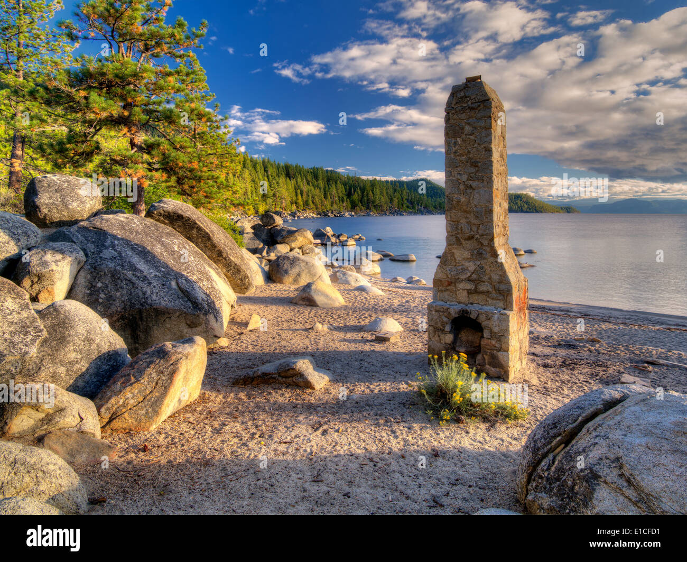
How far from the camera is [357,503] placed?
4031 mm

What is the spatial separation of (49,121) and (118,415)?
12113mm

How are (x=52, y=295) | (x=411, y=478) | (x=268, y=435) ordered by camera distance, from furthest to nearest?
1. (x=52, y=295)
2. (x=268, y=435)
3. (x=411, y=478)

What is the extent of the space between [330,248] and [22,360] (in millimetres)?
38103

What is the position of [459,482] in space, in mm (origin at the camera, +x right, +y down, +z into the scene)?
(1376, 2394, 4371)

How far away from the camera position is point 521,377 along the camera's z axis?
25.2 feet

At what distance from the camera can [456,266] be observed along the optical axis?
756 cm

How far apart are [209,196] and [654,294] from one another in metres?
24.6

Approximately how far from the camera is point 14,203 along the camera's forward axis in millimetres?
16250

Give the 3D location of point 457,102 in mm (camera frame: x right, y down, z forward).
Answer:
(2195, -3432, 7102)

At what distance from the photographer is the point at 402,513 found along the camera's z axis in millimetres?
3867

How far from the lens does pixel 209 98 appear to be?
15.2m

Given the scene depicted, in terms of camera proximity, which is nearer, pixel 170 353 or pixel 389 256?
pixel 170 353

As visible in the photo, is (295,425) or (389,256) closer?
(295,425)

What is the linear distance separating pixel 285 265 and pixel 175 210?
22.1 ft

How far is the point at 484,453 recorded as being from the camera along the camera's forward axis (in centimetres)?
500

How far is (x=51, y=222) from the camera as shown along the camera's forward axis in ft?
30.1

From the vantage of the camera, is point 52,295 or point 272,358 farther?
point 272,358

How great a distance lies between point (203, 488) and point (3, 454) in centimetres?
193

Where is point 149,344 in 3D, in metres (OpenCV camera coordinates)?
(-4.12, 1.34, 7.81)

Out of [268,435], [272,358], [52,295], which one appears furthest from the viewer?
[272,358]

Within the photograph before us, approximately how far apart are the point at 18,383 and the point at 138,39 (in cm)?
1394

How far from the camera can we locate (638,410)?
3.19 metres
